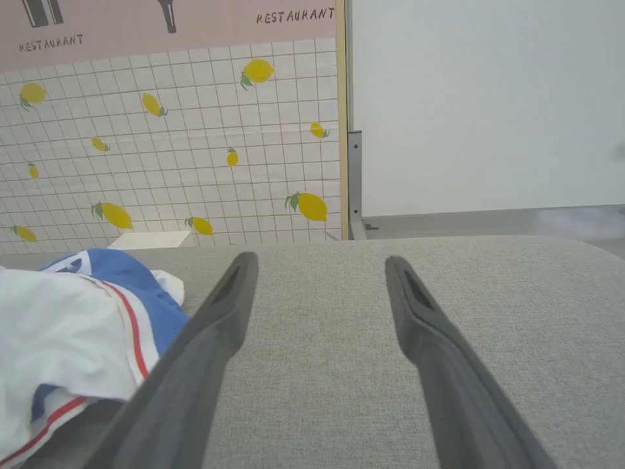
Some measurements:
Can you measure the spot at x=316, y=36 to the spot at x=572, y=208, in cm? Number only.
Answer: 101
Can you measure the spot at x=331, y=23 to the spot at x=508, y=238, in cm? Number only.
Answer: 59
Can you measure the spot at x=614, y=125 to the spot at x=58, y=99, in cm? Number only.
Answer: 157
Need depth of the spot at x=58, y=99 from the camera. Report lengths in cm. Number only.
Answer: 79
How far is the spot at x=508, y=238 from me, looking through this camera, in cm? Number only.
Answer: 42
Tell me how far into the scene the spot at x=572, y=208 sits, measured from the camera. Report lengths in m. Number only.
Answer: 1.08
